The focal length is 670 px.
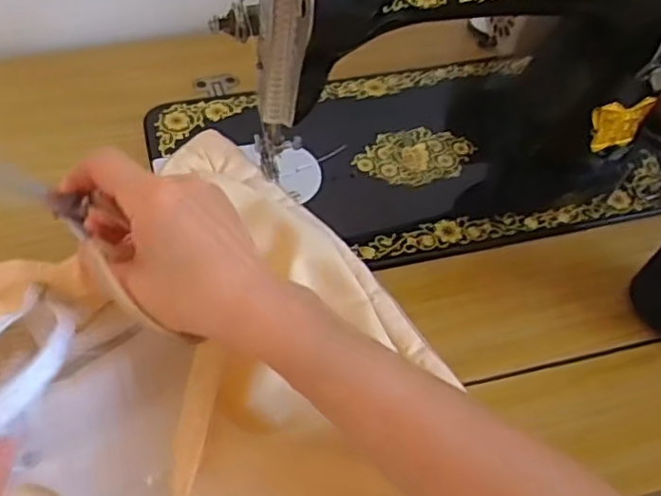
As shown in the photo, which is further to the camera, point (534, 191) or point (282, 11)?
point (534, 191)

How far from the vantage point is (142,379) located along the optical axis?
1.220ft

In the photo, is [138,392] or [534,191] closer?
[138,392]

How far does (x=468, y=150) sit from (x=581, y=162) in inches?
3.26

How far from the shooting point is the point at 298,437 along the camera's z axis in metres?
0.339

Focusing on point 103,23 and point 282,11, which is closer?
point 282,11

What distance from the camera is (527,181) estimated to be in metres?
0.536

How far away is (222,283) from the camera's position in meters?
0.295

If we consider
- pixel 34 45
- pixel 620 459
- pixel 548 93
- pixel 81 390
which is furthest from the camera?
pixel 34 45

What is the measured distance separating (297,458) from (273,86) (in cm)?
21.2

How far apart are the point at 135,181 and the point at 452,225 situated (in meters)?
0.244

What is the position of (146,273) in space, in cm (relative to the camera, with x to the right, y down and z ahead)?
(-8.5, 1.1, 30.3)

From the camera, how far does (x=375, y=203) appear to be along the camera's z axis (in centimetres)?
80.7

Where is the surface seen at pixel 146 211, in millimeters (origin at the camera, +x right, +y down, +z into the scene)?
(-84, -17, 296)

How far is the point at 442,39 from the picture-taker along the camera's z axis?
0.610 metres

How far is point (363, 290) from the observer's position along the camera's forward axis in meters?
0.413

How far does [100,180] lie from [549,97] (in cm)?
33.0

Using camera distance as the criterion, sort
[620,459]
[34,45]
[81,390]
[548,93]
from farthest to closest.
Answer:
[34,45]
[548,93]
[620,459]
[81,390]

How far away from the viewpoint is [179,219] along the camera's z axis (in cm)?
29.6

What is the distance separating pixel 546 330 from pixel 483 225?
0.085 metres

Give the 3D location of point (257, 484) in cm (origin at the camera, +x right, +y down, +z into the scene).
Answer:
(-3.7, 11.4, 33.2)

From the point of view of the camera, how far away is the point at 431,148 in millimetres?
517

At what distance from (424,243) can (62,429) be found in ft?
0.838
